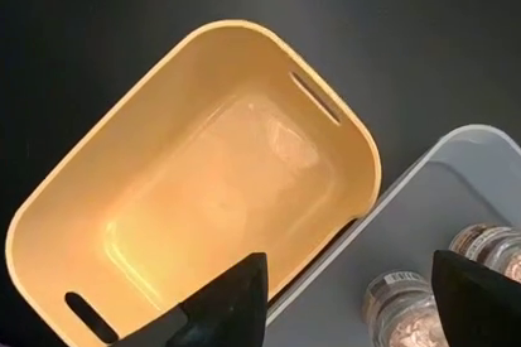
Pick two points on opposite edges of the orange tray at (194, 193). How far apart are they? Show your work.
Physical size ≈ 16.1 cm
Edges: (53, 329), (323, 81)
Apparent size = sqrt((323 - 53)^2 + (329 - 81)^2) = 367 px
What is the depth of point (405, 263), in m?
0.232
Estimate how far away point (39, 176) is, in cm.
24.0
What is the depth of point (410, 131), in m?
0.229
